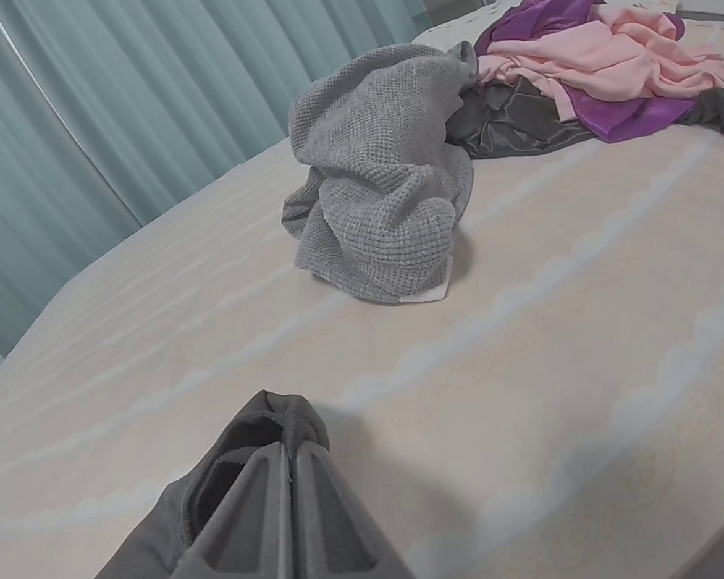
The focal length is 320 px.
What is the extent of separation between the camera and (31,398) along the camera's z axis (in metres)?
0.278

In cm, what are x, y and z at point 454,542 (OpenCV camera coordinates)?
(3.4, 8.1, 9.0)

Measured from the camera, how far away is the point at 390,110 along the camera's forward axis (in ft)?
0.629

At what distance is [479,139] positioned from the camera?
0.281 metres

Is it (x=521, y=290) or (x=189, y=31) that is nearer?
(x=521, y=290)

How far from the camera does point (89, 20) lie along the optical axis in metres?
0.719

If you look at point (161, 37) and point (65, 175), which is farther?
point (65, 175)

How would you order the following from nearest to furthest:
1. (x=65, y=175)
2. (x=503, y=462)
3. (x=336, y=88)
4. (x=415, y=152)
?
(x=503, y=462) < (x=415, y=152) < (x=336, y=88) < (x=65, y=175)

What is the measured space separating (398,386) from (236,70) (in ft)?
4.539

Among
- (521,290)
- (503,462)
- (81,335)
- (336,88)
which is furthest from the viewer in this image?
(81,335)

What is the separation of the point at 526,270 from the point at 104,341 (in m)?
0.437

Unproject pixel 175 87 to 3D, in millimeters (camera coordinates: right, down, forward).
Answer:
(-711, -832, 1006)

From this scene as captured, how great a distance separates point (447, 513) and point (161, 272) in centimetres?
47.4

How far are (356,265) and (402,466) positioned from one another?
0.110 m

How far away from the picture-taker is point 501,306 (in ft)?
0.519

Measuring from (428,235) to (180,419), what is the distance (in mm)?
182

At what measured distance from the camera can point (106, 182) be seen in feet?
3.595

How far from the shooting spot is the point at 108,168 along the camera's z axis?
42.06 inches

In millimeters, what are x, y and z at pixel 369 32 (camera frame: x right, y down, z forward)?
(85, -1076, 1145)

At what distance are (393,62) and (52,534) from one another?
438mm

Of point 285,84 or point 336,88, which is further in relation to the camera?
point 285,84

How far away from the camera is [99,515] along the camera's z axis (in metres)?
0.126

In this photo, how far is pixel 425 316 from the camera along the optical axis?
0.565 ft
